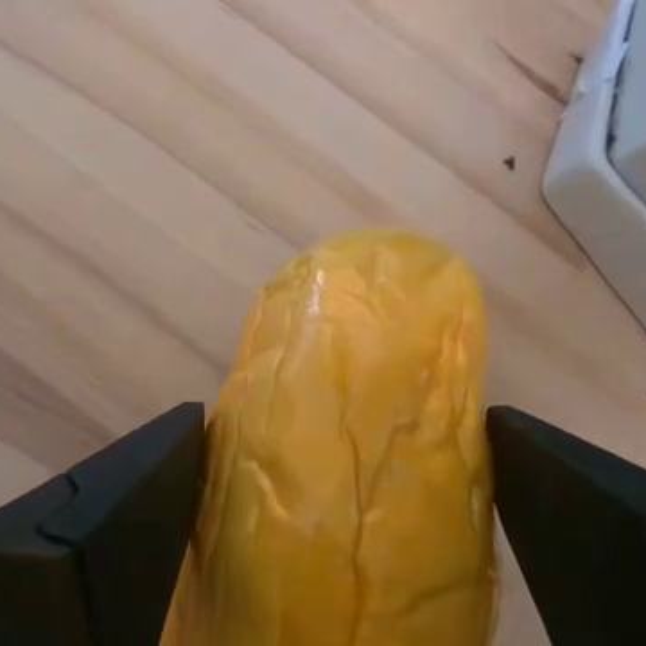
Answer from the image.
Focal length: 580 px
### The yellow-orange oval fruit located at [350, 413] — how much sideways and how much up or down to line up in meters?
Shift 0.002 m left and 0.009 m up.

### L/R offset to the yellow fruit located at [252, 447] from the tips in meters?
I'd say 0.018 m left.

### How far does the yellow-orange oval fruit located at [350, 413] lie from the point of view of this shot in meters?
The depth is 0.095 m.

